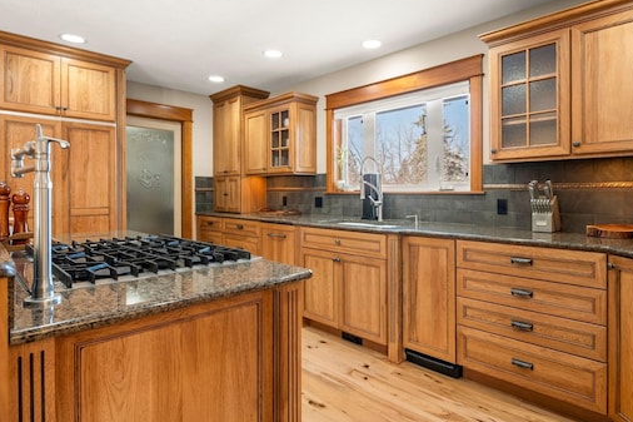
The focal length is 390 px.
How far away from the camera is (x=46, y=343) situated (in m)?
0.82

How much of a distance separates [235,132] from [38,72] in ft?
6.28

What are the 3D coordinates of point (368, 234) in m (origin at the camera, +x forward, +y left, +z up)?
(2.79, -0.37, -0.16)

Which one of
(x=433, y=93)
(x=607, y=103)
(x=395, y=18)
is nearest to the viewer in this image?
(x=607, y=103)

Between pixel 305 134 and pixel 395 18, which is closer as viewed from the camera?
pixel 395 18

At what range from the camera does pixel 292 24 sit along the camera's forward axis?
2.86 metres

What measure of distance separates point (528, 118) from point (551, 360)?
1363 mm

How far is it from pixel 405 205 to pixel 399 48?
135 centimetres

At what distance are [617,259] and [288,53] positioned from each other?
9.37ft

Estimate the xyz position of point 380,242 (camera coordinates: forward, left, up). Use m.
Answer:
(2.71, -0.45, -0.21)

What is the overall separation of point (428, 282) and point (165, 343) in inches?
72.7

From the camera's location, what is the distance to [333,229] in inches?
120

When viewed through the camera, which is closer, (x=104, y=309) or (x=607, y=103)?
(x=104, y=309)

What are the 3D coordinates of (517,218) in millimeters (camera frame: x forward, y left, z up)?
(2663, -1379, -48)

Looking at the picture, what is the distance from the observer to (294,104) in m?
3.96

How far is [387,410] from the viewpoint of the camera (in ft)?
6.95

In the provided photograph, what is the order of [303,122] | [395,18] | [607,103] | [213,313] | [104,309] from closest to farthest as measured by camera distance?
1. [104,309]
2. [213,313]
3. [607,103]
4. [395,18]
5. [303,122]

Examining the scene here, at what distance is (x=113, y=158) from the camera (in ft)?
12.0

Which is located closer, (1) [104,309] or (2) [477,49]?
(1) [104,309]

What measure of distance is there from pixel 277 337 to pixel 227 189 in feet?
12.3

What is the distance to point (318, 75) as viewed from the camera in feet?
13.5

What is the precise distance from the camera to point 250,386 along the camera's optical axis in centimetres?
117

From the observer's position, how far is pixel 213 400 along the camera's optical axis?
1.10 metres
